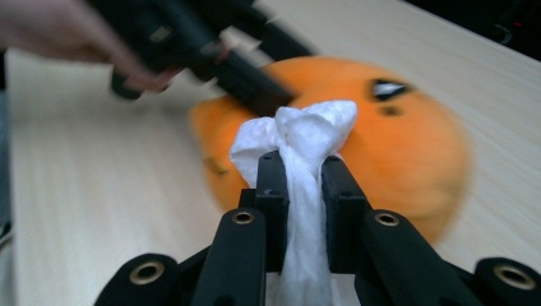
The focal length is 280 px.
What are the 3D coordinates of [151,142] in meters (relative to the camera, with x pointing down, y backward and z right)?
(-0.009, -0.220, -0.095)

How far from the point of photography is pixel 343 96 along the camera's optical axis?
13.3 cm

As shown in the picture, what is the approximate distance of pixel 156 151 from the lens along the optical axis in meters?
0.21

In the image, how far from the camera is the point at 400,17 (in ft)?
1.51

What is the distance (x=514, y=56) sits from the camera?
39.3cm

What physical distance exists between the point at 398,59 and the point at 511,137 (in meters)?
0.15

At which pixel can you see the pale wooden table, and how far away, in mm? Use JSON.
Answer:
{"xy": [96, 191], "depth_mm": 185}

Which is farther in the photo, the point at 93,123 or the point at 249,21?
the point at 93,123

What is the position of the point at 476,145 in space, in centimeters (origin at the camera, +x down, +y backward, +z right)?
(-0.6, -25.2, 18.9)

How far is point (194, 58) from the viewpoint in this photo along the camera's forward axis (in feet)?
0.41

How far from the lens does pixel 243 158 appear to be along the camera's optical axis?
109 mm

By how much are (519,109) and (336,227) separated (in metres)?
0.35

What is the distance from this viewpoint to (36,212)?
171mm

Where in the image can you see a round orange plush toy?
(408, 153)

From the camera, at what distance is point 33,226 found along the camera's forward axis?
0.17 meters

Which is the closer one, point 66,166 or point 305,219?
point 305,219

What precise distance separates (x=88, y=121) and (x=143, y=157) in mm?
66

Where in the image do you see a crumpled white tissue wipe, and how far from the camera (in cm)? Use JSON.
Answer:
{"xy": [300, 137], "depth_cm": 9.7}

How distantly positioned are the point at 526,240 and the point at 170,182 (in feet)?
0.81

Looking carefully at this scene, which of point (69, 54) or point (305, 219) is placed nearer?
point (305, 219)
